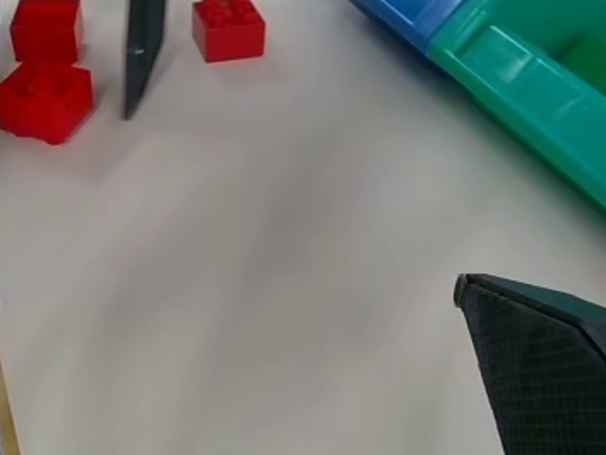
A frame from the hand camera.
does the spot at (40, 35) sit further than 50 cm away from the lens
No
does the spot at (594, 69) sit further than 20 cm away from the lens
Yes
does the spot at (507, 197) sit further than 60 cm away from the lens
No
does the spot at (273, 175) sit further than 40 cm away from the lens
No
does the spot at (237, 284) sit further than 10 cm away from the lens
Yes
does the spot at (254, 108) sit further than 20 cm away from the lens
Yes
